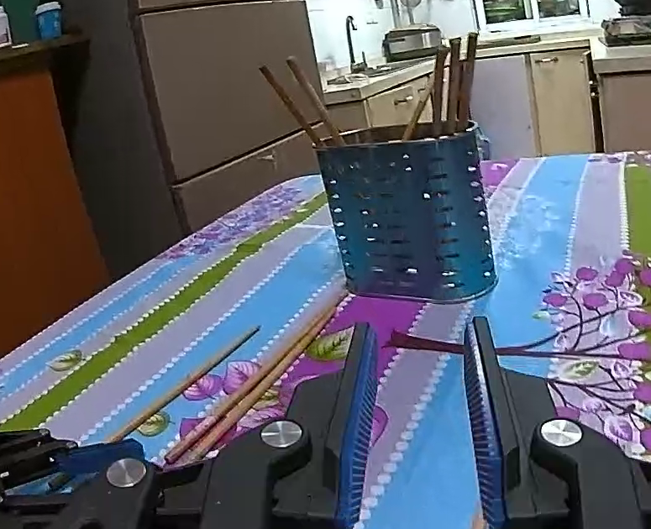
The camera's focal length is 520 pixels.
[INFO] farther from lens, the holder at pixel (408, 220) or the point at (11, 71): point at (11, 71)
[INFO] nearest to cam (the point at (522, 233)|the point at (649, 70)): point at (522, 233)
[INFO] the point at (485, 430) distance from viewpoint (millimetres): 85
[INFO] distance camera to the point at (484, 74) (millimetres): 2793
